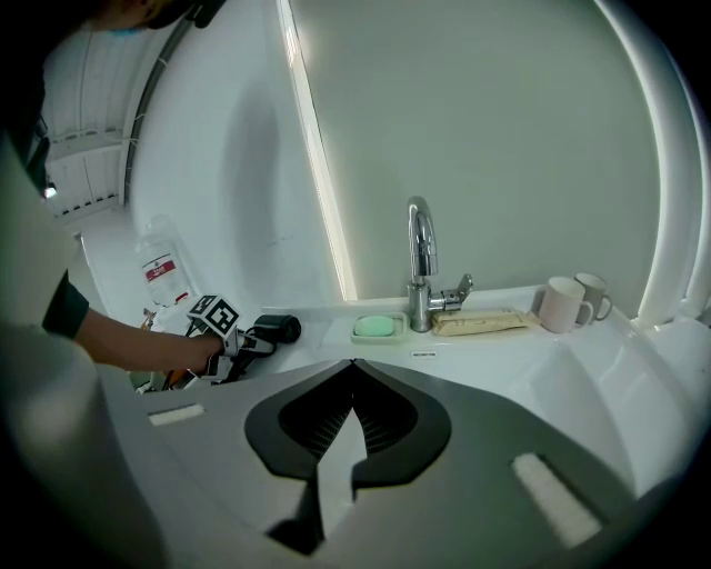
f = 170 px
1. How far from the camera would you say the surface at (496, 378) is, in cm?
Approximately 18.9cm.
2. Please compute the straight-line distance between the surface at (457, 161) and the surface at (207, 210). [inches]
Approximately 33.7in.
